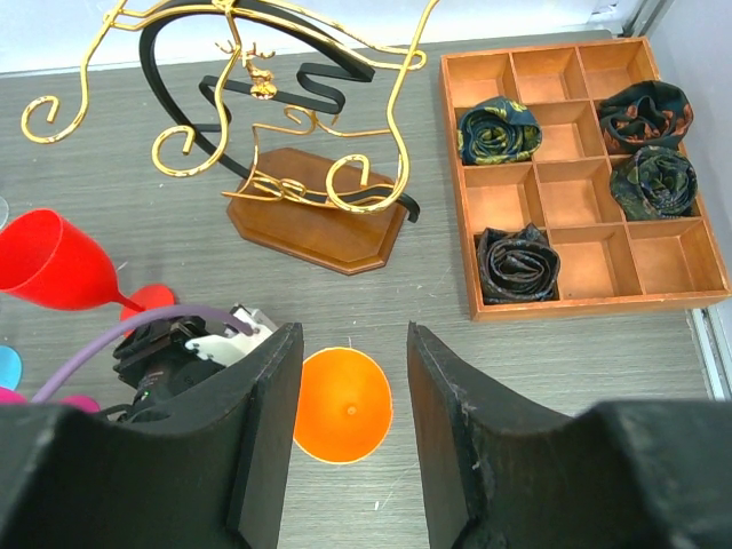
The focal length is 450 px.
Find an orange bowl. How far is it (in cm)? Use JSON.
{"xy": [344, 406], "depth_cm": 42.7}
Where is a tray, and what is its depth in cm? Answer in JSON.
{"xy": [621, 265], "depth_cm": 49.6}
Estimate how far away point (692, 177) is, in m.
0.489
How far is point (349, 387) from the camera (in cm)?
41.7
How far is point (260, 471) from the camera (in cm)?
8.7
